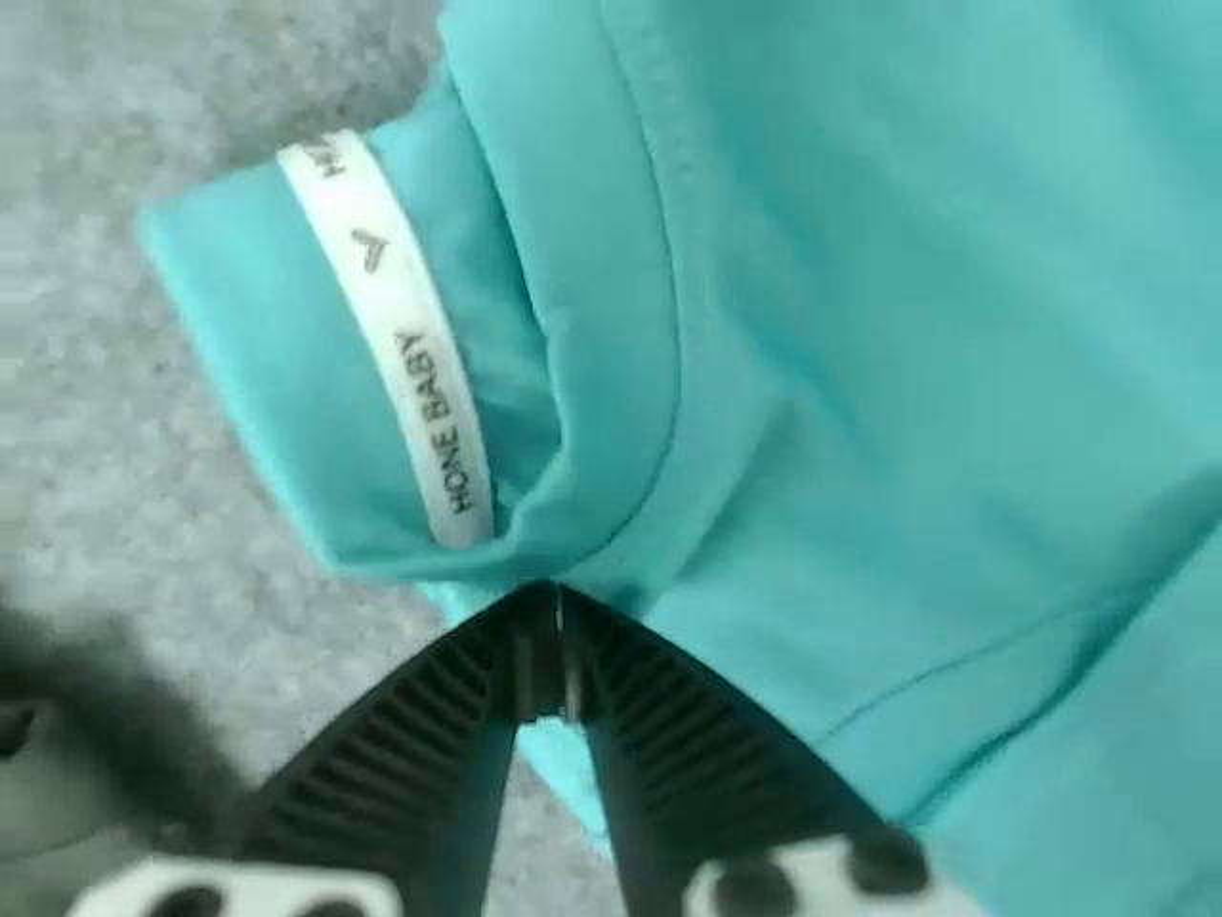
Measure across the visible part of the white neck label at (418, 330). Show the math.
Actual size ≈ 1.0 cm
Edge pixels: (372, 350), (448, 319)
Size in the image = √((448 - 372)² + (350 - 319)²) = 82 px
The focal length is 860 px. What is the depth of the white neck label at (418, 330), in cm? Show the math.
Distance = focal length × actual size / size in the image = 860 × 1.0 / 82 = 10.5 cm
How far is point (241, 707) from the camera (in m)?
0.15
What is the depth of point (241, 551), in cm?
14.5
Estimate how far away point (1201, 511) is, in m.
0.13
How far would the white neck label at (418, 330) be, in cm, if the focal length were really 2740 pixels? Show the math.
Distance = focal length × actual size / size in the image = 2740 × 1.0 / 82 = 33.4 cm
